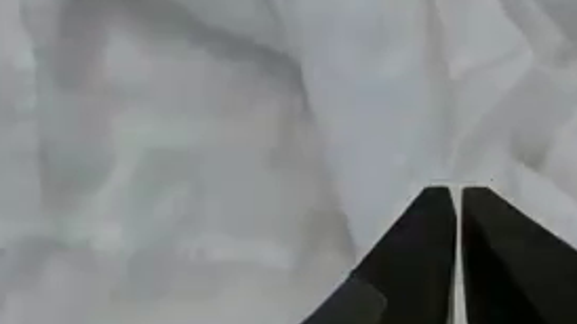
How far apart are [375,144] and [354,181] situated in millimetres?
17

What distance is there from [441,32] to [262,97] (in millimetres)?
87

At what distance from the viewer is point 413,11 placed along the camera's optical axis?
272mm

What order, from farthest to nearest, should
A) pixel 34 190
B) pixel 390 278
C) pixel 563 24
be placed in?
1. pixel 563 24
2. pixel 34 190
3. pixel 390 278

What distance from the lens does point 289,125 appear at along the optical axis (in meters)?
0.264

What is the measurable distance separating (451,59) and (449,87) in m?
0.013

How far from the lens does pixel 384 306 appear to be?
0.067 metres

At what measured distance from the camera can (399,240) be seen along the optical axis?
83mm

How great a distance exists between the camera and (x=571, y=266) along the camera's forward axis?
0.242 ft

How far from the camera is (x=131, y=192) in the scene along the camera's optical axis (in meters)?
0.227

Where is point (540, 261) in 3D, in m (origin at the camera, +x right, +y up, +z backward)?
(0.028, -0.011, -0.075)

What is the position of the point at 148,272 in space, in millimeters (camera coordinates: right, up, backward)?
(-42, -34, -224)

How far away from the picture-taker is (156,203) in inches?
9.11

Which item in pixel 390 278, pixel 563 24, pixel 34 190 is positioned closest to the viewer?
pixel 390 278

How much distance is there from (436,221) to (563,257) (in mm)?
18

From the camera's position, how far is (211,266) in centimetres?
23.7

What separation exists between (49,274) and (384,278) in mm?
153

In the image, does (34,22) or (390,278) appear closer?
(390,278)

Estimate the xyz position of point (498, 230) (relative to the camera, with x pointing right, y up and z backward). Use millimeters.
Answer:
(27, -9, -85)

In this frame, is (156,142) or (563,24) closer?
(156,142)

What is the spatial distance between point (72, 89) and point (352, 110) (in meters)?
0.101

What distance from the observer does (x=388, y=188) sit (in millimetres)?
270
